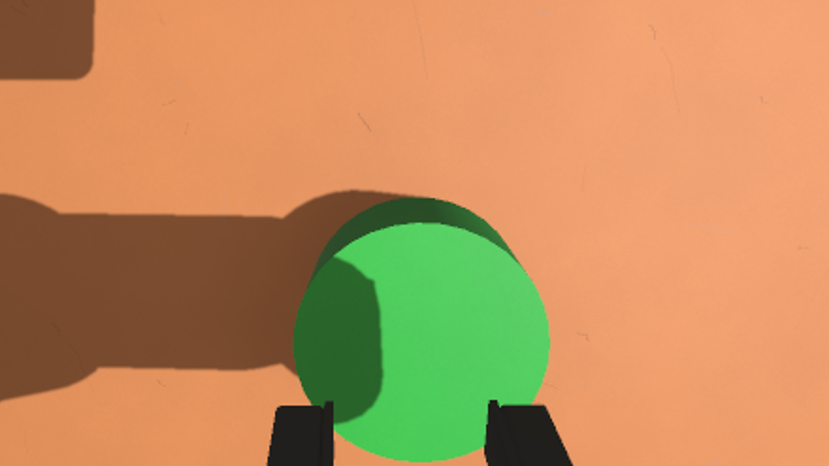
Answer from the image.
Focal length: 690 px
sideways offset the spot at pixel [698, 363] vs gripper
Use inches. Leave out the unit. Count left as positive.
-3.7
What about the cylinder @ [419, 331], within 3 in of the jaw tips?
yes
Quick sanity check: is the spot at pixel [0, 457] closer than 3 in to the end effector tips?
no
